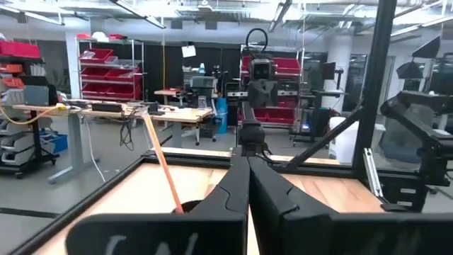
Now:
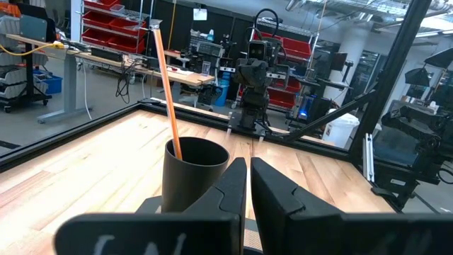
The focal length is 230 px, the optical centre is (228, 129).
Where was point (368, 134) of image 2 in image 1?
[367, 148]
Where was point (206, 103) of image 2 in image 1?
[208, 136]
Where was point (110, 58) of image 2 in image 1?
[110, 110]
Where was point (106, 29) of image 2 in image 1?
[103, 80]
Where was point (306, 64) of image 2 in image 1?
[298, 79]
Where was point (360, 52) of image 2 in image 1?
[348, 57]
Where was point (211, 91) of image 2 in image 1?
[211, 123]
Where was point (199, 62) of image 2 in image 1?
[194, 98]
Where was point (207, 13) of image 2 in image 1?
[195, 49]
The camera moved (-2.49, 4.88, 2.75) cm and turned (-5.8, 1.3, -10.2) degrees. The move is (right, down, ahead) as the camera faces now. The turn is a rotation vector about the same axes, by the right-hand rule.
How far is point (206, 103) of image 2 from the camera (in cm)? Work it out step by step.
In image 1: (208, 136)
Lens distortion: small
Without the rotation = (208, 136) rotated by (5.8, -1.3, 10.2) degrees = (204, 109)
Shift in y = 109 − 103 = 6 px, too small to triangulate
Estimated depth ≈ 264.1 cm
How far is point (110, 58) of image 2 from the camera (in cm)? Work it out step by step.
In image 1: (110, 110)
Lens distortion: small
Without the rotation = (110, 110) rotated by (5.8, -1.3, 10.2) degrees = (109, 64)
Shift in y = 64 − 58 = 6 px, too small to triangulate
Estimated depth ≈ 196.2 cm
